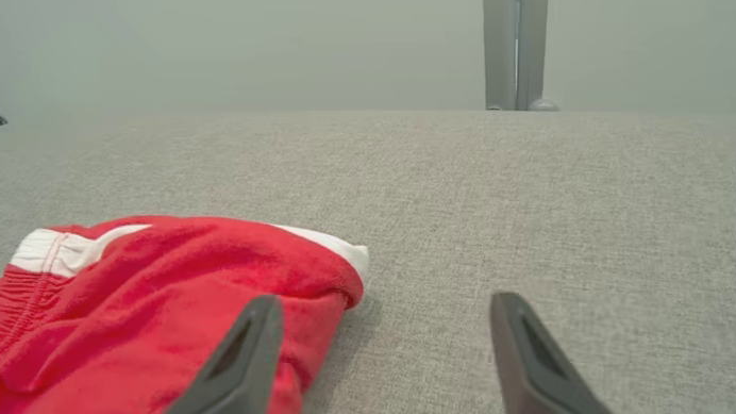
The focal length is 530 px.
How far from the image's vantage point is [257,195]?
313 millimetres

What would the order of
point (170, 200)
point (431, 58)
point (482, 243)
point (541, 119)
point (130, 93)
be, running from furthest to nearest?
point (130, 93), point (431, 58), point (541, 119), point (170, 200), point (482, 243)

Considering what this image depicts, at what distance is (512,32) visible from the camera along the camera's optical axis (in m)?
0.649

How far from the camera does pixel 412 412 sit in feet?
0.569

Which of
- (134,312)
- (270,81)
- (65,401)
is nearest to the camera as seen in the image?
(65,401)

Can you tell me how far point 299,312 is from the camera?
16.9cm

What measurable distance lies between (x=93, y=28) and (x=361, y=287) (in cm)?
84.9

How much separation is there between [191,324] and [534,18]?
0.595m

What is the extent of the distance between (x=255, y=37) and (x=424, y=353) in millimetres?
661

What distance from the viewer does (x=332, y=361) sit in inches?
7.75

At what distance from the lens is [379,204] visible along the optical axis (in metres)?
0.284

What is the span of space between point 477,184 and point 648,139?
113 millimetres

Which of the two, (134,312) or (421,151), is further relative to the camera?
(421,151)

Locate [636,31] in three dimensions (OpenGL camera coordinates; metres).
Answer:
(0.300, 0.195, -0.603)

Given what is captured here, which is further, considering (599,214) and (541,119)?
(541,119)

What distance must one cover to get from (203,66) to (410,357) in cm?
73.1

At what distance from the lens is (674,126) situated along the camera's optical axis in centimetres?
33.2

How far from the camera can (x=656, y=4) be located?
22.89 inches

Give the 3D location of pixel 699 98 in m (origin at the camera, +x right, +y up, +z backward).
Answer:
(0.384, 0.125, -0.616)

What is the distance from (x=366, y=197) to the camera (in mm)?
292

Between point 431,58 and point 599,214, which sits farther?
point 431,58

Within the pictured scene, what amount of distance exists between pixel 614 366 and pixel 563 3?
1.774 feet

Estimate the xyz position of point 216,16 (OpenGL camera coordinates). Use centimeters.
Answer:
(-21.2, 26.6, -76.4)
